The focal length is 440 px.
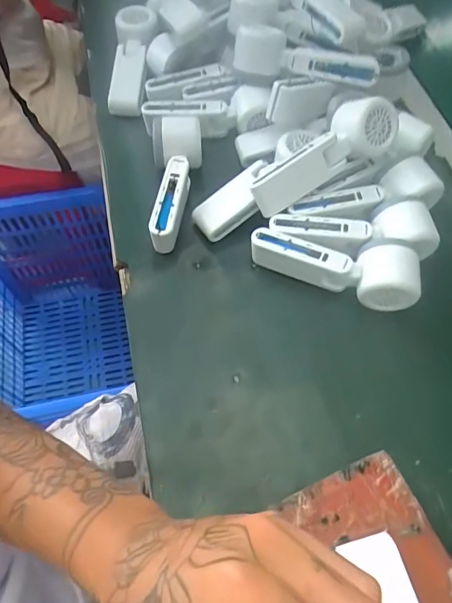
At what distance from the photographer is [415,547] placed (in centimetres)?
31.7

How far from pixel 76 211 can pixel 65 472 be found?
0.774m

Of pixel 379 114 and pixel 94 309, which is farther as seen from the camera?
pixel 94 309

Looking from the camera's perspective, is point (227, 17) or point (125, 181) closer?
point (227, 17)

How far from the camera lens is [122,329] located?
1.231 meters

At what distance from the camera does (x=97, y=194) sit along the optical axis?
36.74 inches

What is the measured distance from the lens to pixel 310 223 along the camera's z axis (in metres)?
0.452

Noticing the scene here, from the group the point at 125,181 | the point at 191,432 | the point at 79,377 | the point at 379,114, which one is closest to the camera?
the point at 191,432

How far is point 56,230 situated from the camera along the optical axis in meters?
1.017

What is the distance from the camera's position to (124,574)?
21.1 cm

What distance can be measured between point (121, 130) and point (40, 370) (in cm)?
77.5

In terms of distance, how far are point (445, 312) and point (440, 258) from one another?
6.3 cm

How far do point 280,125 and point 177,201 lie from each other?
0.175m

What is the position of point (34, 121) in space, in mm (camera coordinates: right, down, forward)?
(-340, -319, 789)

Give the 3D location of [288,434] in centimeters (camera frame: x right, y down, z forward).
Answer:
(5.6, 11.9, 39.9)

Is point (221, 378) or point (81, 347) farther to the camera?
point (81, 347)

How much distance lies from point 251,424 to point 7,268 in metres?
0.921

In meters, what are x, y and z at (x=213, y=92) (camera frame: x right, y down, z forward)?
(-0.015, -0.261, 0.553)

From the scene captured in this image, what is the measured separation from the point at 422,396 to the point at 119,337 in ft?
3.072

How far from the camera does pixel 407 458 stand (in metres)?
0.385

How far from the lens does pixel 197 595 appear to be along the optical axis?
0.569 feet

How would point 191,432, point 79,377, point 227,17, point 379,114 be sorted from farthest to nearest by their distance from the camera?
point 79,377 > point 227,17 > point 379,114 > point 191,432

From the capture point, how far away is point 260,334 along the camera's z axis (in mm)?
435
